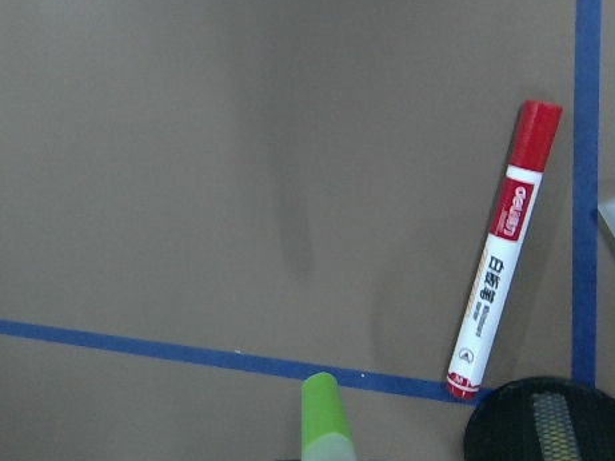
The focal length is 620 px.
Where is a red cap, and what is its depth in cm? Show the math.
Position in the image: (539, 116)
Opposite edges: (525, 167), (544, 101)
Size in pixels = √((544 − 525)² + (167 − 101)²) = 69 px
True size ≈ 2.9 cm
Depth = focal length × true size / size in pixels = 620 × 2.9 / 69 = 26.1 cm
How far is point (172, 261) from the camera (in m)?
0.352
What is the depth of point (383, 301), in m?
0.311
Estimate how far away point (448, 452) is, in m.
0.306
